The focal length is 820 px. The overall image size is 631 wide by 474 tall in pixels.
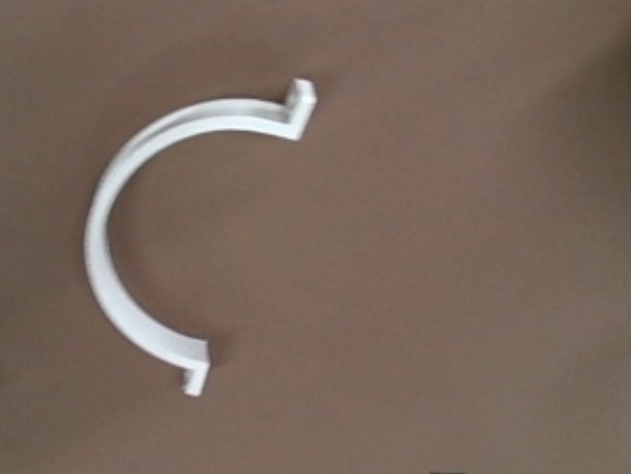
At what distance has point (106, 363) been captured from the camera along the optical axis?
494 mm

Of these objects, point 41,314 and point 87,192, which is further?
point 41,314

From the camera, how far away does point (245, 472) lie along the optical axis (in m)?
0.550

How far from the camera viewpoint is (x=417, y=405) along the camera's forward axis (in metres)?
0.546

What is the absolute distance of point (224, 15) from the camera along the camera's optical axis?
0.409 m

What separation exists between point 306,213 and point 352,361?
108 millimetres

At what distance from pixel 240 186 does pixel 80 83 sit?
0.341 ft

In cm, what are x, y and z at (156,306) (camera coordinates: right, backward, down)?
(-9.5, -48.1, 4.1)

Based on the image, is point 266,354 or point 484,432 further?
point 484,432

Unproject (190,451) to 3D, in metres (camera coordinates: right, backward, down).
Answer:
(-0.082, -0.534, 0.139)

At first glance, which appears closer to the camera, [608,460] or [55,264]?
[55,264]

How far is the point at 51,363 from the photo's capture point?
487 mm

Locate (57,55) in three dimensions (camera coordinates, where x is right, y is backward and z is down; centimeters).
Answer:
(-13.2, -40.4, -9.3)

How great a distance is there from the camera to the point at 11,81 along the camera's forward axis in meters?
0.406

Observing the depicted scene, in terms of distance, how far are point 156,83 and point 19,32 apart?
0.074 m

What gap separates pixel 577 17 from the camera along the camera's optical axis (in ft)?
1.450

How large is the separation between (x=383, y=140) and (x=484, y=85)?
0.062 meters

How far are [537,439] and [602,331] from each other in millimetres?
90

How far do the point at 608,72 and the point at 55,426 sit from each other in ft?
1.281

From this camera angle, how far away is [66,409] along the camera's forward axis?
50.4cm

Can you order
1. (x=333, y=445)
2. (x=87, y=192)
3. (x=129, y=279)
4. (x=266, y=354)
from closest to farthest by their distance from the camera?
1. (x=87, y=192)
2. (x=129, y=279)
3. (x=266, y=354)
4. (x=333, y=445)

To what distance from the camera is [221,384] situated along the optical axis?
1.685 ft

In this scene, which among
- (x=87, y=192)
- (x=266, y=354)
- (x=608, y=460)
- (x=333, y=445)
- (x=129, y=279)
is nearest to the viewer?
(x=87, y=192)
